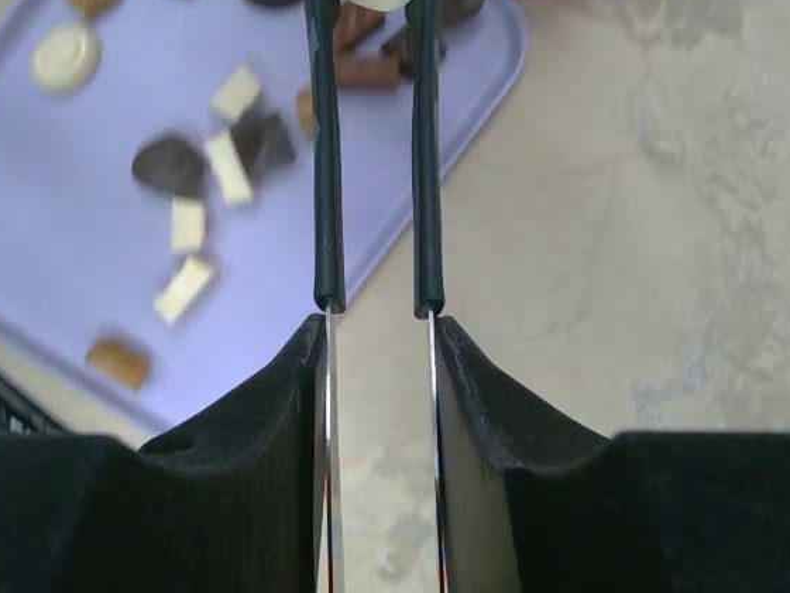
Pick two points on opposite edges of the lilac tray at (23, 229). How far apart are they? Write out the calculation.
Real span ≈ 22.1 cm
Opposite edges: (28, 354), (263, 10)
Span in pixels = sqrt((263 - 28)^2 + (354 - 10)^2) = 417 px
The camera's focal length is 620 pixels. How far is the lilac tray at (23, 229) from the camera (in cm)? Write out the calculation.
Depth = focal length * real span / span in pixels = 620 * 22.1 / 417 = 32.9 cm
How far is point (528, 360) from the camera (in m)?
0.371
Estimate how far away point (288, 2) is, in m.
0.315
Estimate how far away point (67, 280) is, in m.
0.327
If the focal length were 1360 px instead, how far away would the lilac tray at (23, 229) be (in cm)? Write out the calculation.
Depth = focal length * real span / span in pixels = 1360 * 22.1 / 417 = 72.1 cm
